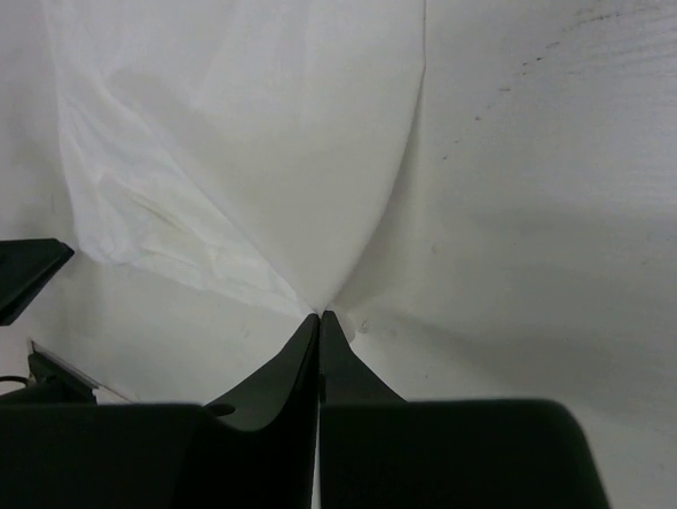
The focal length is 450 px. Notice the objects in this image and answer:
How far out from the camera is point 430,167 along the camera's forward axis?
163 mm

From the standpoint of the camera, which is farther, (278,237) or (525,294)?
(278,237)

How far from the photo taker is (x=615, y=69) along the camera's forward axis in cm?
12.3

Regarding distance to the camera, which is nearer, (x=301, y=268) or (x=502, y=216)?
(x=502, y=216)

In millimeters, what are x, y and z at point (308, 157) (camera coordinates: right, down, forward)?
(-13, -43, 199)

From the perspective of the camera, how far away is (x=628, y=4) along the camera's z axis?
4.68 inches

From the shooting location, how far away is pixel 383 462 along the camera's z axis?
0.101 feet

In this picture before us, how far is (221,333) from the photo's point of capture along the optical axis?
26.7 centimetres

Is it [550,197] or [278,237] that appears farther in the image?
[278,237]

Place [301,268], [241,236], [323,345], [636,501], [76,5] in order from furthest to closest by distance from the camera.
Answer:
[76,5]
[241,236]
[301,268]
[636,501]
[323,345]

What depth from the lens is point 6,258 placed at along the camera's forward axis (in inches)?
12.62

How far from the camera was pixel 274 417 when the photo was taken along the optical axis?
68 mm

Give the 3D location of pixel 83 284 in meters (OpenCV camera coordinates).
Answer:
(-0.228, 0.027, 0.397)

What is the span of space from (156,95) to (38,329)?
1.257 ft

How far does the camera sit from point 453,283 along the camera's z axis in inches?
6.47

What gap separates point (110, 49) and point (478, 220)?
0.274 meters

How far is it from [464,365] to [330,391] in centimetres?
9.7

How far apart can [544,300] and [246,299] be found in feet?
0.507

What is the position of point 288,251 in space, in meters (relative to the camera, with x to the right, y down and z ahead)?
(-0.024, -0.001, 0.218)

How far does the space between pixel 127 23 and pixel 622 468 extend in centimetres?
33.5

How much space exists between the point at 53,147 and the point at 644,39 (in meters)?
0.431

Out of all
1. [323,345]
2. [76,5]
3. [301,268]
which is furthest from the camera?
[76,5]

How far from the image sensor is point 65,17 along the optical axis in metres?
0.333
